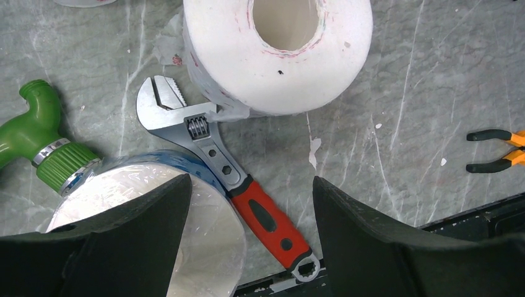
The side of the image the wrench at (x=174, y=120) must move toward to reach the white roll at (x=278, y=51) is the right.
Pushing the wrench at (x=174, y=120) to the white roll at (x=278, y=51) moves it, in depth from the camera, closer
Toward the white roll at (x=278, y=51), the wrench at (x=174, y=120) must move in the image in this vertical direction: up.
